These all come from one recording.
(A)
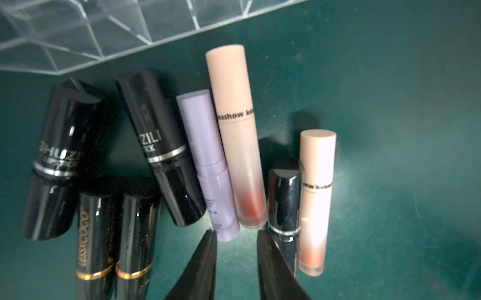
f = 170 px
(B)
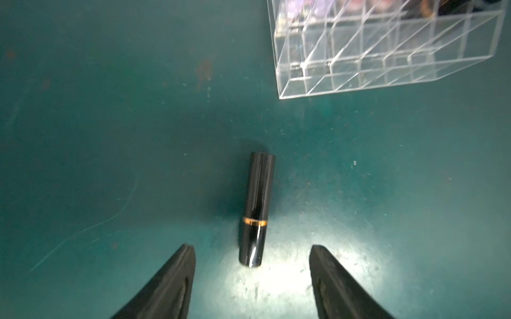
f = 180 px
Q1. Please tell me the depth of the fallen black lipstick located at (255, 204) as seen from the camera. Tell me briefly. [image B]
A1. 0.129 m.

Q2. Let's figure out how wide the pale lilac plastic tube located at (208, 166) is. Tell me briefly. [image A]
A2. About 0.016 m across.

